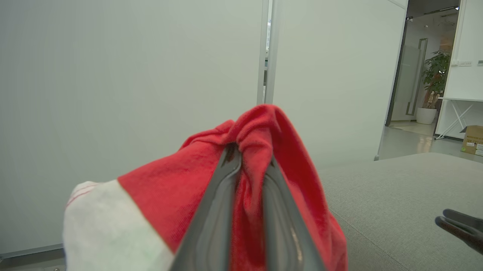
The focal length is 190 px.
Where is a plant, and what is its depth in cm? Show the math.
Position in the image: (434, 82)
Edge pixels: (427, 108), (439, 51)
Size in the image = sqrt((439 - 427)**2 + (108 - 51)**2) = 58 px
Actual size ~ 130.9 cm
Depth = focal length * actual size / size in the image = 190 * 130.9 / 58 = 428.8 cm
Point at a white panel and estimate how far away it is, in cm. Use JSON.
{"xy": [136, 115], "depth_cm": 64.0}
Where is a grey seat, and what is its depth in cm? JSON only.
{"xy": [396, 200], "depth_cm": 50.8}
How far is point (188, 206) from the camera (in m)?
0.08
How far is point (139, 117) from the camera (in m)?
0.65
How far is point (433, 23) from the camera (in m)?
3.84
